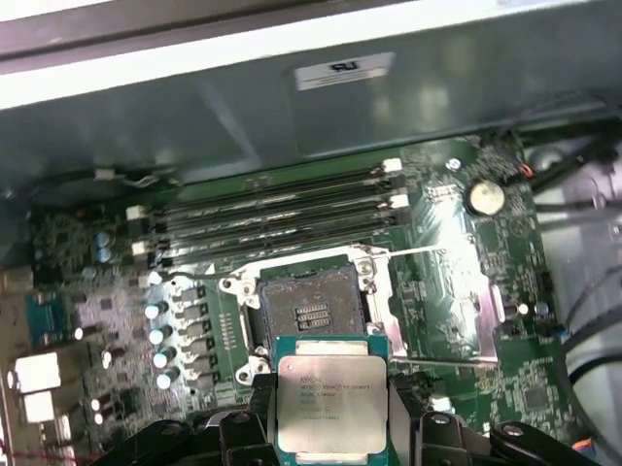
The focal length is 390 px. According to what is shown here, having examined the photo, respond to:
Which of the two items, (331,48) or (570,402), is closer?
(331,48)

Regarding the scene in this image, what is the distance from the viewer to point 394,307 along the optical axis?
22.9 cm

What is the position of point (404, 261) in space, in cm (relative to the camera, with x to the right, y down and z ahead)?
(5.7, 1.5, 23.0)

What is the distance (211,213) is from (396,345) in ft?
0.43

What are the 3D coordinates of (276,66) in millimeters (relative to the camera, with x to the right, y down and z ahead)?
(-9, -49, 111)

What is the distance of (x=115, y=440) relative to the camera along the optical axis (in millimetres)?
227

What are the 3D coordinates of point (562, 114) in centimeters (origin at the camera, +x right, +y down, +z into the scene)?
(15.1, -7.3, 22.7)

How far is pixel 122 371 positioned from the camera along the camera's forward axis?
9.06 inches

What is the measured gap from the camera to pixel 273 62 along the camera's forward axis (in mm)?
108

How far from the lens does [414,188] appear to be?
23.1 cm

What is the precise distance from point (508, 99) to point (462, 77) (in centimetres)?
5.5

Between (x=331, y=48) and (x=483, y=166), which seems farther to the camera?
(x=483, y=166)

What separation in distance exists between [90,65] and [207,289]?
0.16m

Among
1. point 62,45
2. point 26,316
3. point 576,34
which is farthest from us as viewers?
point 26,316

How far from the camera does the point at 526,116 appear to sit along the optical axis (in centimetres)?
21.7

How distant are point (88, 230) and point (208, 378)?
0.12 metres

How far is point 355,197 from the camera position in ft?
0.75

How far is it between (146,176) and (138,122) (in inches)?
3.13

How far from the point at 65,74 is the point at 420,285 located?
200mm

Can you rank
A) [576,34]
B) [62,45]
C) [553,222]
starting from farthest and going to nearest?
[553,222]
[576,34]
[62,45]

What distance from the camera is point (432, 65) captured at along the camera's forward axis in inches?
5.09

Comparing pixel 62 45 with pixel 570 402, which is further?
pixel 570 402

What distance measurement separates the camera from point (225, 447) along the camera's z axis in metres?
0.10
